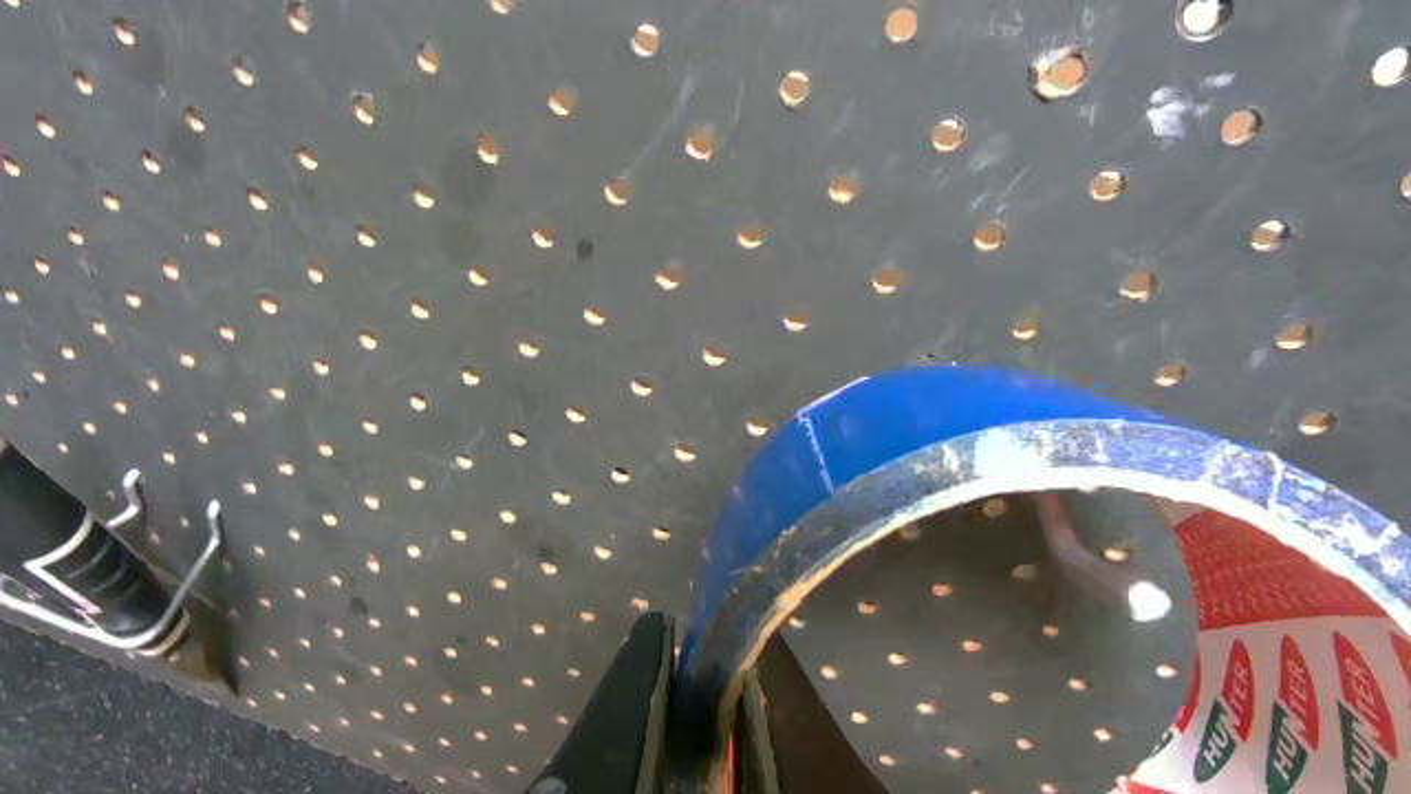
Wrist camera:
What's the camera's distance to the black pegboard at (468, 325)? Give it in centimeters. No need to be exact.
16 centimeters.

